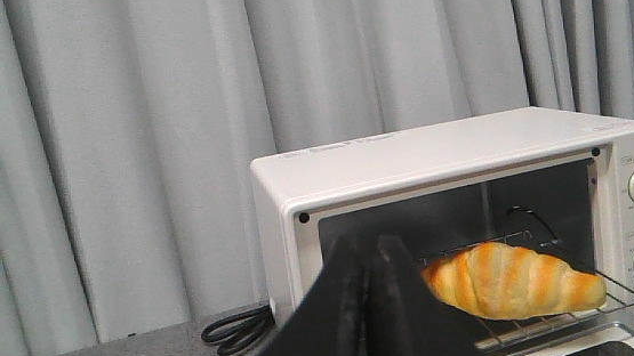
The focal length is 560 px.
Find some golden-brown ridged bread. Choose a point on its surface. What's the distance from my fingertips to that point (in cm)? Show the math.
Where the fingertips would meet: pixel (364, 277), depth ≈ 11.6 cm
Golden-brown ridged bread: pixel (494, 280), depth ≈ 45.3 cm
Forward = object depth - fingertip depth = 45.3 - 11.6 = 33.7 cm
Right of the fingertips ≈ 10.3 cm
Down from the fingertips ≈ 9.7 cm
Straight-line distance = sqrt(forward^2 + right^2 + down^2) = sqrt(33.7^2 + 10.3^2 + 9.7^2) = 36.5 cm
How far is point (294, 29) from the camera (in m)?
0.716
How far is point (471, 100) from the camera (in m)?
0.822
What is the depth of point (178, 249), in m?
0.709
